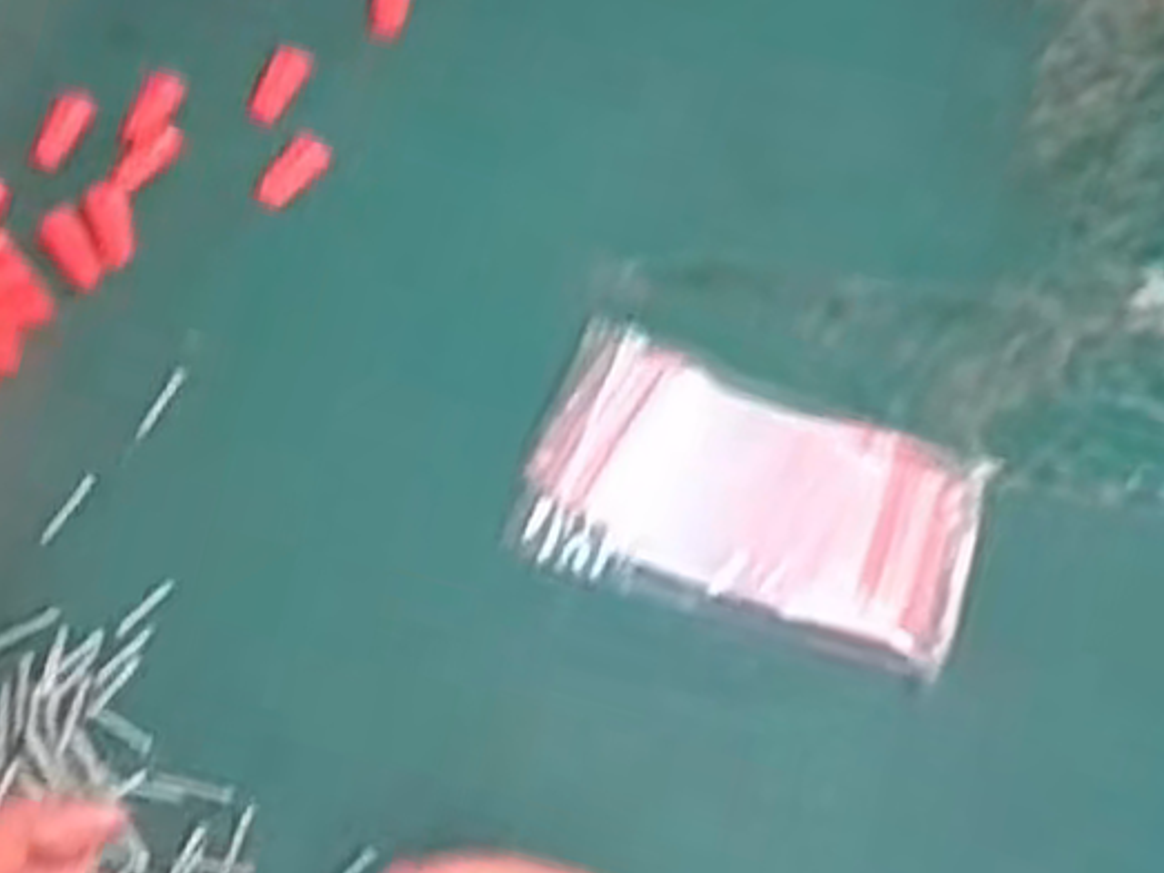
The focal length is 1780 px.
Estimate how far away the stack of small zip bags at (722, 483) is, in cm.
47.9
